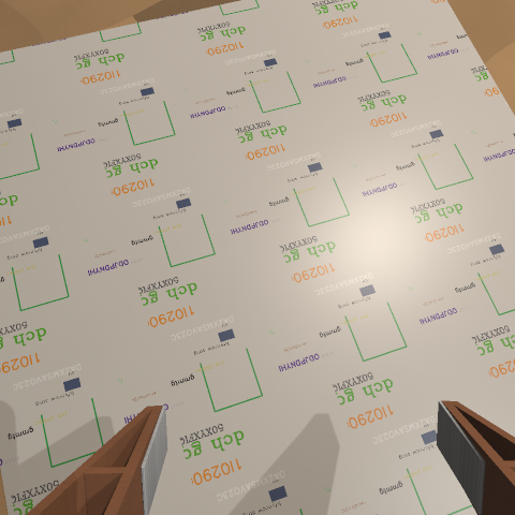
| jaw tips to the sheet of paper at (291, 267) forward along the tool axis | 2.7 inches |
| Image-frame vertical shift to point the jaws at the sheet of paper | up |
